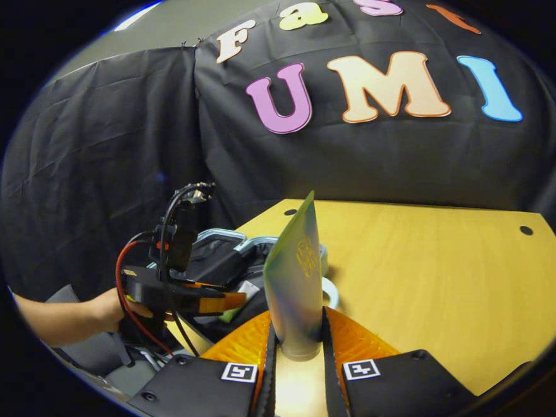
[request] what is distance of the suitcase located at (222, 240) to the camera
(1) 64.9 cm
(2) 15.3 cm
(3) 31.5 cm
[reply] 1
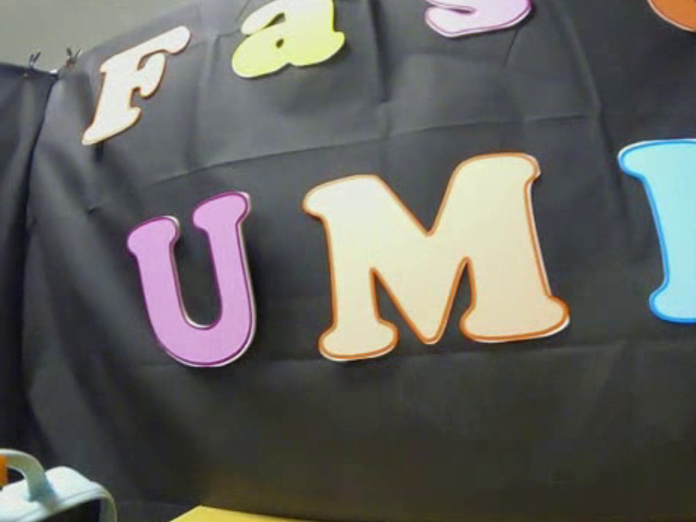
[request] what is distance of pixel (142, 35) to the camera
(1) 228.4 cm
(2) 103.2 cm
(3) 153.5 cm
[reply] 2
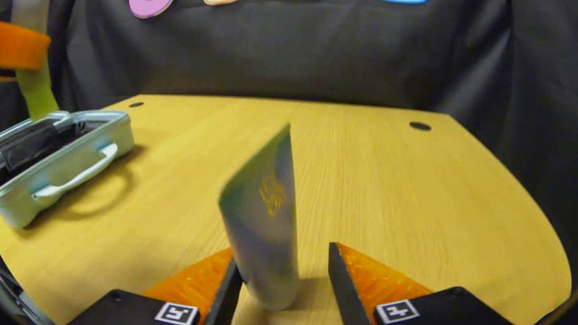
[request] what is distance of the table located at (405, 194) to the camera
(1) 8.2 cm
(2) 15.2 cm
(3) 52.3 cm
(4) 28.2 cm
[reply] 4
